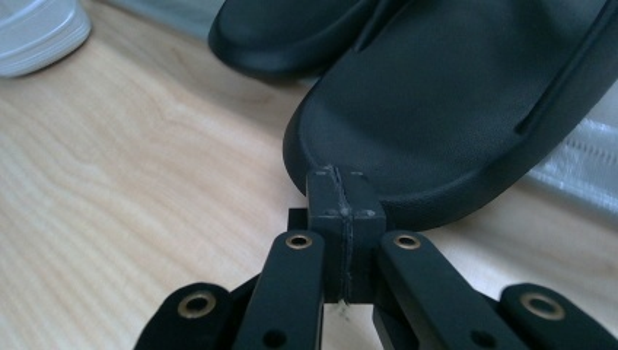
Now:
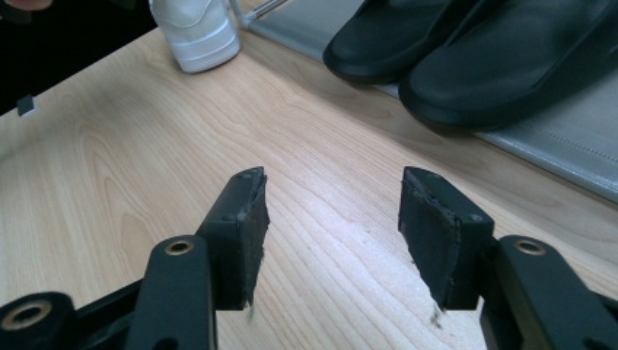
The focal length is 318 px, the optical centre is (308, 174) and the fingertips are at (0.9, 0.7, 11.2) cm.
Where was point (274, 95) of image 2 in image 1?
[146, 107]
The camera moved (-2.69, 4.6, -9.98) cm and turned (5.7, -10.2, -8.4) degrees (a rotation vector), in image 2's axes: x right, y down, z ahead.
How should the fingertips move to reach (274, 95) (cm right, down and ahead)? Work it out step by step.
Match in image 1: (146, 107)
Lens distortion: small
Without the rotation = (146, 107) rotated by (-5.7, 10.2, 8.4) degrees = (222, 126)
Disparity in x = 222 - 274 = -52 px
Pixels from centre = 222 - 308 = -86 px
Depth = (focal length × move right - pixels from centre × move ahead) / disparity = (318 × (-2.69) - (-86) × (-9.98)) / (-52) = (-855.42 - 858.28) / (-52) = -1713.7 / (-52) = 33.0 cm
Right of the camera = (x - centre x) × depth / focal length = (274 - 308) × 33.0 / 318 = -3.5 cm
Down from the camera = (y - centre y) × depth / focal length = (95 - 174) × 33.0 / 318 = -8.2 cm
Offset = (right, down, depth) - fingertips = (-3.5, -8.2, 33.0) - (0.9, 0.7, 11.2) = (-4.4, -8.9, 21.8) cm
Is that point where the fingertips would close? no
